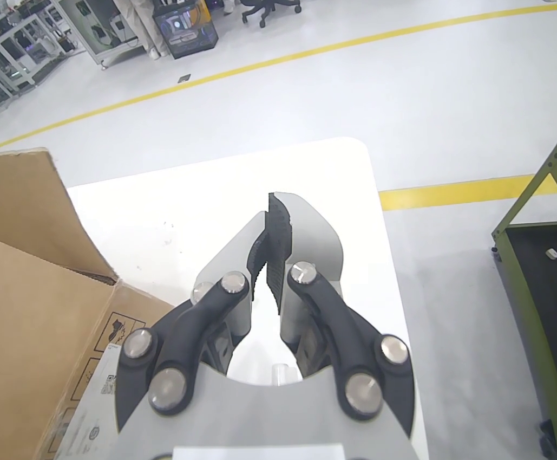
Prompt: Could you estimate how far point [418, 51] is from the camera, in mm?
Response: Looks like 1573 mm.

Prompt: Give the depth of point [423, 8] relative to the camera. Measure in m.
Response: Roughly 1.841 m.

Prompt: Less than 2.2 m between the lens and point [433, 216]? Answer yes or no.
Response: Yes

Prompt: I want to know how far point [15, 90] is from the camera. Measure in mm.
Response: It's roughly 3361 mm from the lens.

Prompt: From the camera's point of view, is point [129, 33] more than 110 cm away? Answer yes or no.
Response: Yes

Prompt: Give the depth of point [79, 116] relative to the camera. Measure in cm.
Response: I'd say 242.5 cm.

